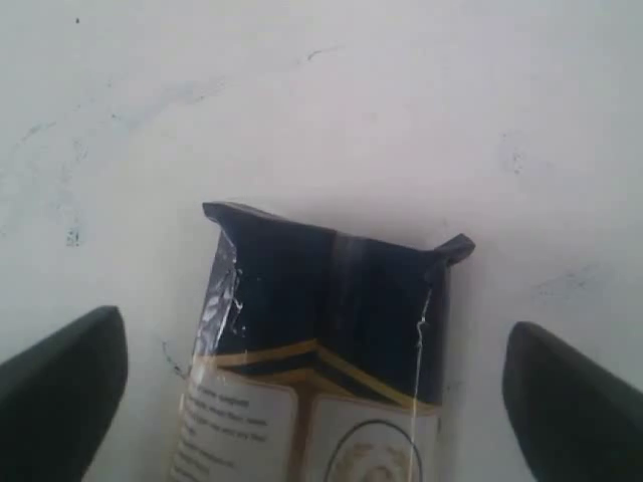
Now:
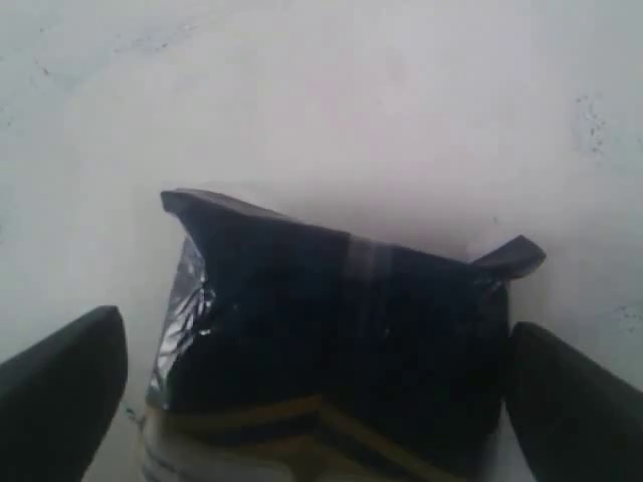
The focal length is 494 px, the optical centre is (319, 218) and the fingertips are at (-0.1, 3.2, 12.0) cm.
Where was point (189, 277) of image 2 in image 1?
[223, 263]
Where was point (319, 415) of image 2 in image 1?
[317, 353]
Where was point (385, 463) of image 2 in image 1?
[362, 387]
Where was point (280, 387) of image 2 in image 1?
[288, 335]
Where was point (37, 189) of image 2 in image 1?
[106, 203]
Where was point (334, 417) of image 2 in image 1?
[324, 353]
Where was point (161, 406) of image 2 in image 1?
[207, 351]
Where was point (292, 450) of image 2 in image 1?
[297, 378]
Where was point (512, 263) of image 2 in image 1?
[449, 251]
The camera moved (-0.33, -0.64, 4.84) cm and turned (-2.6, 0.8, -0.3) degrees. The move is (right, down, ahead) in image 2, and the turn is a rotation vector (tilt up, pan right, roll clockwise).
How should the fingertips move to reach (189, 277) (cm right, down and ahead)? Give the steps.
In image 1: (223, 263)
Lens distortion: small
Corrected for the turn = (223, 263) rotated by (2.6, -0.8, 0.3) degrees = (216, 240)
Parallax in y = 240 − 277 = -37 px
Pixels from centre = 240 − 218 = 22 px
Depth = (focal length × move down − pixels from centre × move ahead) ÷ parallax = (494 × (-0.64) − 22 × 4.84) ÷ (-37) = (-316.16 − 106.48) ÷ (-37) = -422.64 ÷ (-37) = 11.4 cm
Right of the camera = (x − centre x) × depth ÷ focal length = (189 − 319) × 11.4 ÷ 494 = -3.0 cm
Down from the camera = (y − centre y) × depth ÷ focal length = (277 − 218) × 11.4 ÷ 494 = 1.4 cm
Offset = (right, down, depth) − fingertips = (-3.0, 1.4, 11.4) − (-0.1, 3.2, 12.0) = (-2.9, -1.8, -0.6) cm
Is that point where the fingertips would close? no
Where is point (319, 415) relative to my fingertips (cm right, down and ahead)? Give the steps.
In image 1: (317, 353)
Lens distortion: small
Corrected for the turn = (317, 353) rotated by (2.6, -0.8, 0.3) degrees = (310, 329)
Parallax in y = 329 − 415 = -86 px
Pixels from centre = 329 − 218 = 111 px
Depth = (focal length × move down − pixels from centre × move ahead) ÷ parallax = (494 × (-0.64) − 111 × 4.84) ÷ (-86) = (-316.16 − 537.24) ÷ (-86) = -853.4 ÷ (-86) = 9.9 cm
Right of the camera = (x − centre x) × depth ÷ focal length = (319 − 319) × 9.9 ÷ 494 = 0.0 cm
Down from the camera = (y − centre y) × depth ÷ focal length = (415 − 218) × 9.9 ÷ 494 = 3.9 cm
Offset = (right, down, depth) − fingertips = (0.0, 3.9, 9.9) − (-0.1, 3.2, 12.0) = (0.1, 0.7, -2.1) cm
Is that point where the fingertips would close? yes
